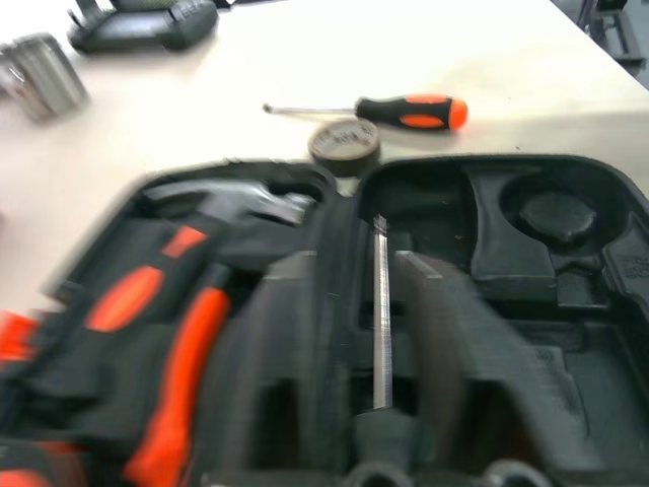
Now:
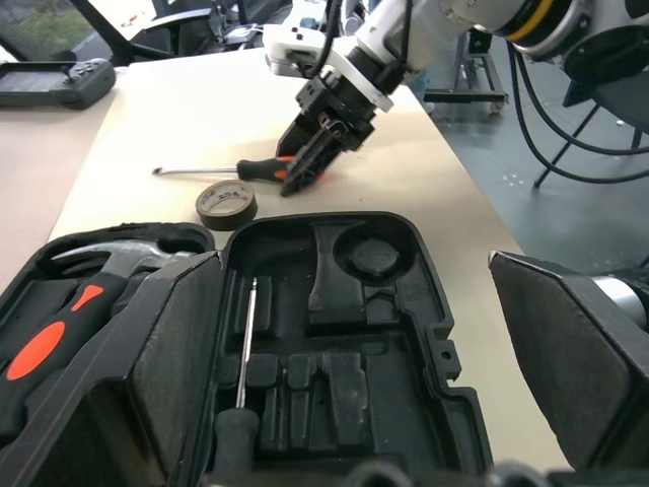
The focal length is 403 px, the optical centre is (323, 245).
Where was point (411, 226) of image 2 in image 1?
[620, 176]
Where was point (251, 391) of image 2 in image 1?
[399, 382]
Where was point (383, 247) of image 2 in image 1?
[571, 203]
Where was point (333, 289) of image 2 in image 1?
[505, 254]
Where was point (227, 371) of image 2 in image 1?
[363, 352]
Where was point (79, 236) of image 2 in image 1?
[176, 173]
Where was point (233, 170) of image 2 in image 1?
[351, 112]
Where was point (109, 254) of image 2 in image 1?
[211, 195]
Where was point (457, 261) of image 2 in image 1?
out of view
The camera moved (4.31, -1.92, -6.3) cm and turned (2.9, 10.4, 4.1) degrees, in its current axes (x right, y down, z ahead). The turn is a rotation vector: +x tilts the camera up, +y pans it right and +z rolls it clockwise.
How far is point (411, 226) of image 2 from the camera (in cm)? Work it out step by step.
Match in image 1: (620, 176)
Lens distortion: small
With the camera's turn undone = (620, 176) rotated by (-2.9, -10.4, -4.1) degrees = (514, 187)
Disparity in x = 514 - 411 = 103 px
Pixels from centre = 514 - 323 = 191 px
Depth = (focal length × move right - pixels from centre × move ahead) / disparity = (403 × 4.31 - 191 × (-6.3)) / 103 = (1736.93 - (-1203.3)) / 103 = 2940.23 / 103 = 28.5 cm
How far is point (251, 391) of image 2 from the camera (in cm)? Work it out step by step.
Match in image 1: (399, 382)
Lens distortion: small
With the camera's turn undone = (399, 382) rotated by (-2.9, -10.4, -4.1) degrees = (336, 399)
Disparity in x = 336 - 251 = 85 px
Pixels from centre = 336 - 323 = 13 px
Depth = (focal length × move right - pixels from centre × move ahead) / disparity = (403 × 4.31 - 13 × (-6.3)) / 85 = (1736.93 - (-81.9)) / 85 = 1818.83 / 85 = 21.4 cm
